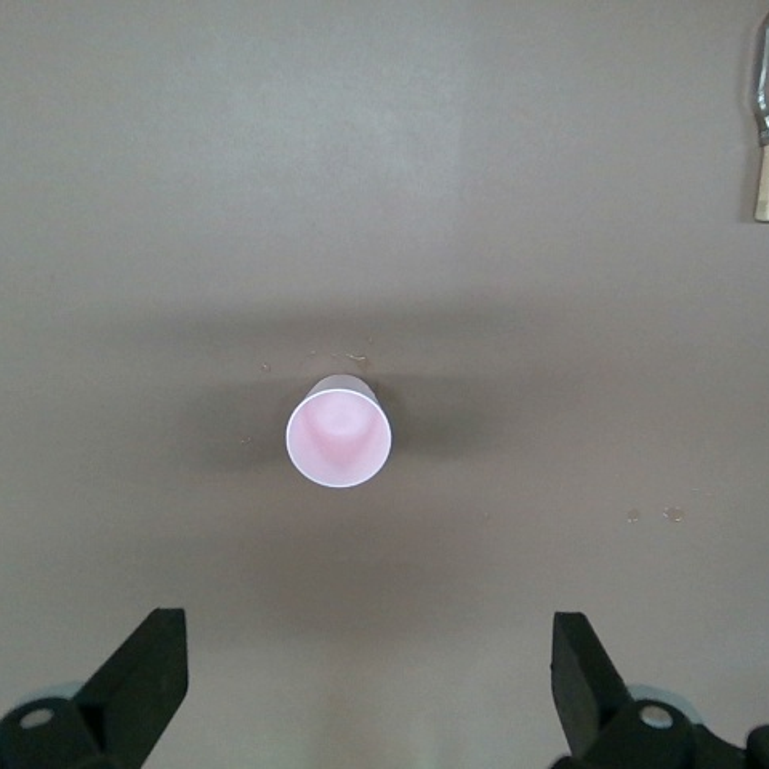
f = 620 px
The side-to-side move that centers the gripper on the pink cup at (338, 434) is 4.9 cm left.
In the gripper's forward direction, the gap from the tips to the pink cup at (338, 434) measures 33.4 cm.
